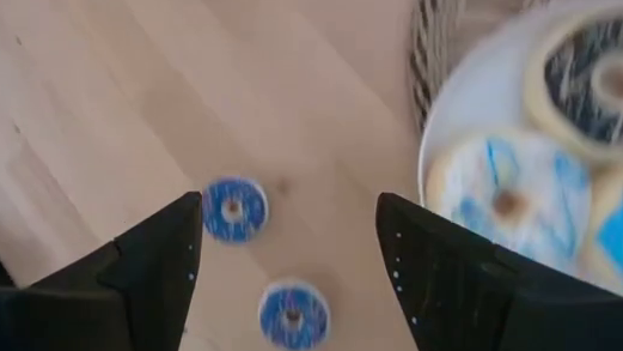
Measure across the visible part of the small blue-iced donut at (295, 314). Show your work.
Real size ~ 4.6 cm
Edges: (261, 324), (327, 307)
Apparent size = sqrt((327 - 261)**2 + (324 - 307)**2) = 68 px
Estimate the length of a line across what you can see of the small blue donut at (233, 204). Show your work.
Real size ~ 4.4 cm
Edges: (235, 177), (235, 242)
Apparent size = 242 - 177 = 65 px
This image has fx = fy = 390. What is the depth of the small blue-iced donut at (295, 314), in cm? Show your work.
Distance = focal length * real size / apparent size = 390 * 4.6 / 68 = 26.4 cm
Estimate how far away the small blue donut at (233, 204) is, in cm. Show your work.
Distance = focal length * real size / apparent size = 390 * 4.4 / 65 = 26.4 cm
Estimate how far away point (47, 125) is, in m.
0.325
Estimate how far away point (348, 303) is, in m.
0.266
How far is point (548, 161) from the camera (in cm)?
20.0
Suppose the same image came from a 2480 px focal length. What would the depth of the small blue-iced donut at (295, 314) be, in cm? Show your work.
Distance = focal length * real size / apparent size = 2480 * 4.6 / 68 = 167.8 cm
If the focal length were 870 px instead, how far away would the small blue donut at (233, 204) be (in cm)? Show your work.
Distance = focal length * real size / apparent size = 870 * 4.4 / 65 = 58.9 cm
